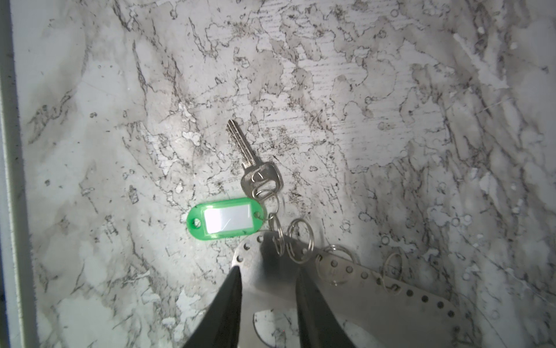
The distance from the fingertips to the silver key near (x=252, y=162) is 62 mm.
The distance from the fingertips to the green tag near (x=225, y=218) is 44 mm.
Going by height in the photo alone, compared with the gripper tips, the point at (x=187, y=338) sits lower.
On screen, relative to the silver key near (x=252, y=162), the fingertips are lower.
